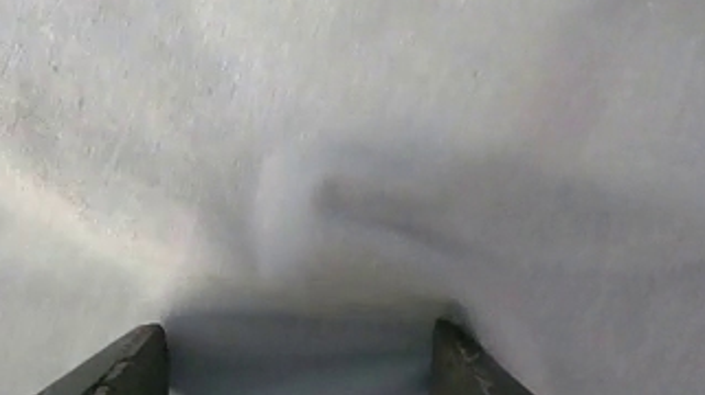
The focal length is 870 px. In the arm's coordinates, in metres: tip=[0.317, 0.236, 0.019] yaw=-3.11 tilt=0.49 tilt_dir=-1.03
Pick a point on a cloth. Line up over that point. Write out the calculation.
Cloth: pixel (288, 38)
Where the gripper would land: (301, 337)
Offset right in the image ≈ -0.001 m
Offset up in the image ≈ 0.052 m
Image right, in the arm's axes = (cos(yaw), sin(yaw)) = (cos(-3.11), sin(-3.11)) = (-1.000, -0.032)
Image up, in the arm's axes = (-sin(yaw), cos(yaw)) = (0.032, -1.000)
Move = offset right * image right + offset up * image up = -0.001 * (-1.000, -0.032) + 0.052 * (0.032, -1.000) = (0.003, -0.052) m
Goal = tip + move = (0.317, 0.236) + (0.003, -0.052) = (0.320, 0.184) m
Length of the move = sqrt(0.003^2 + (-0.052)^2) = 0.052 m
Lined up before moving (within 0.02 m)? 0.052 >= 0.02, so no
